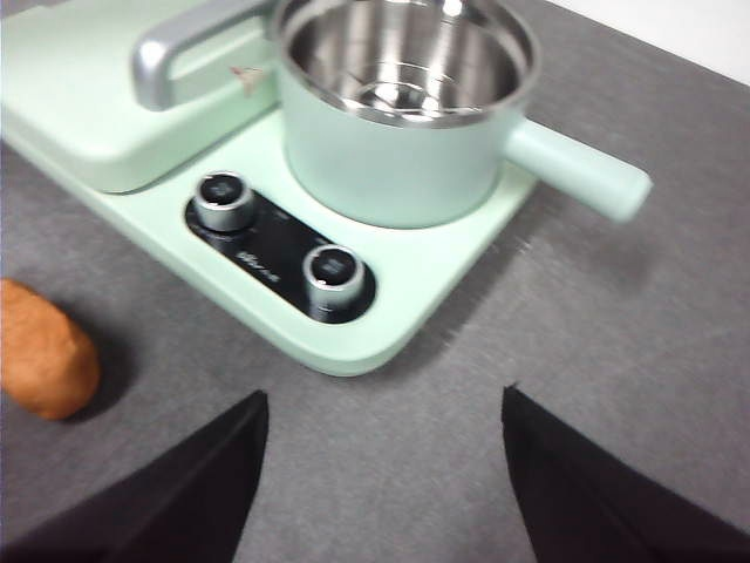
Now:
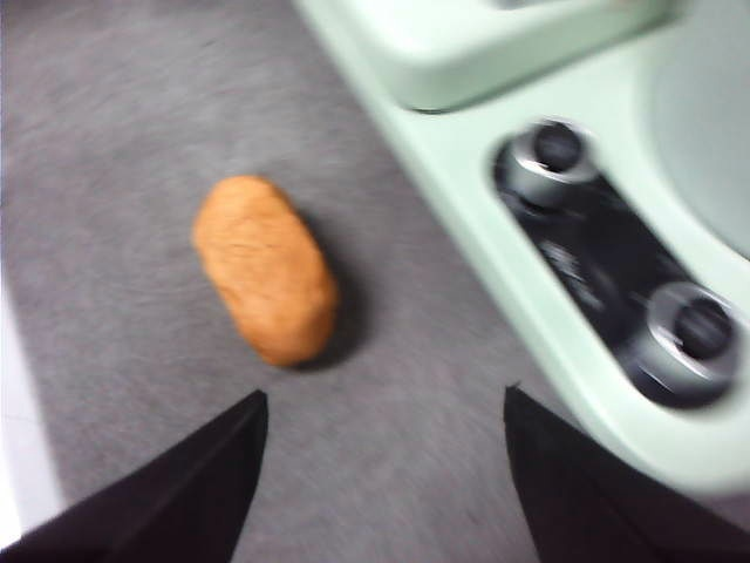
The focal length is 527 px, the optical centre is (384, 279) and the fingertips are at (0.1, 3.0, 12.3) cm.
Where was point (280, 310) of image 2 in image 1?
[40, 365]
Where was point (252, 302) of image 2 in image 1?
[15, 367]
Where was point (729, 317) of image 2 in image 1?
[348, 255]
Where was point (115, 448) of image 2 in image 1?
out of view
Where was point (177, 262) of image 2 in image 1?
out of view
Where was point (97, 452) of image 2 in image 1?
out of view
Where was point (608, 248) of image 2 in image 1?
[278, 243]
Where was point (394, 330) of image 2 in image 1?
[155, 361]
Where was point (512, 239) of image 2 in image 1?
[213, 259]
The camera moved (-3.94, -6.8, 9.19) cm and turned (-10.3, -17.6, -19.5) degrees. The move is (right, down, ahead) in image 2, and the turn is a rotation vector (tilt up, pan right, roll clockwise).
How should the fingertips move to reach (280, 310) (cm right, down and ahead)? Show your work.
Same point in image 1: (40, 365)
Lens distortion: small
Without the rotation = (40, 365) rotated by (10.3, 17.6, 19.5) degrees = (242, 187)
Disparity in y = 187 - 310 = -123 px
Pixels from centre = 187 - 279 = -92 px
Depth = (focal length * move down - pixels from centre * move ahead) / disparity = (527 * (-6.8) - (-92) * 9.19) / (-123) = (-3583.6 - (-845.48)) / (-123) = -2738.12 / (-123) = 22.3 cm
Right of the camera = (x - centre x) * depth / focal length = (280 - 384) * 22.3 / 527 = -4.4 cm
Down from the camera = (y - centre y) * depth / focal length = (310 - 279) * 22.3 / 527 = 1.3 cm
Offset = (right, down, depth) - fingertips = (-4.4, 1.3, 22.3) - (0.1, 3.0, 12.3) = (-4.5, -1.7, 10.0) cm
Would closing now pinch that exact spot? no
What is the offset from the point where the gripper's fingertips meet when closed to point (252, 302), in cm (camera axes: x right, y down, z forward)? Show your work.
Same point in image 1: (15, 367)
Lens distortion: small
Without the rotation = (15, 367) rotated by (10.3, 17.6, 19.5) degrees = (224, 182)
Disparity in y = 182 - 302 = -120 px
Pixels from centre = 182 - 279 = -97 px
Depth = (focal length * move down - pixels from centre * move ahead) / disparity = (527 * (-6.8) - (-97) * 9.19) / (-120) = (-3583.6 - (-891.43)) / (-120) = -2692.17 / (-120) = 22.4 cm
Right of the camera = (x - centre x) * depth / focal length = (252 - 384) * 22.4 / 527 = -5.6 cm
Down from the camera = (y - centre y) * depth / focal length = (302 - 279) * 22.4 / 527 = 1.0 cm
Offset = (right, down, depth) - fingertips = (-5.6, 1.0, 22.4) - (0.1, 3.0, 12.3) = (-5.7, -2.0, 10.1) cm
Would closing now pinch that exact spot? no
